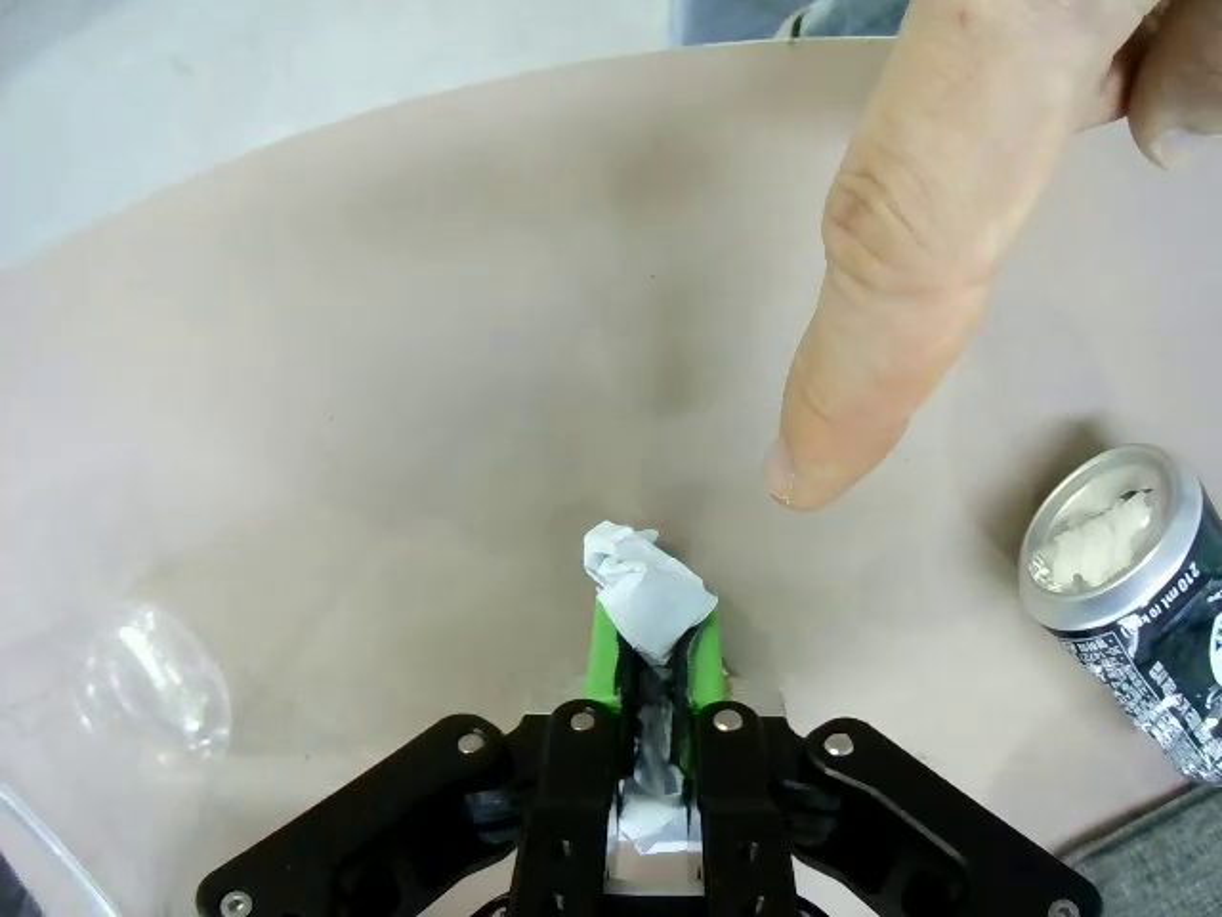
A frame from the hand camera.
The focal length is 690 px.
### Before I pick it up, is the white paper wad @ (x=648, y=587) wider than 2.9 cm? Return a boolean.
False

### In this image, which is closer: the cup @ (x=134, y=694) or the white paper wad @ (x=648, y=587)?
The white paper wad

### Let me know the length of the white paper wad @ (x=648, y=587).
3.0 cm

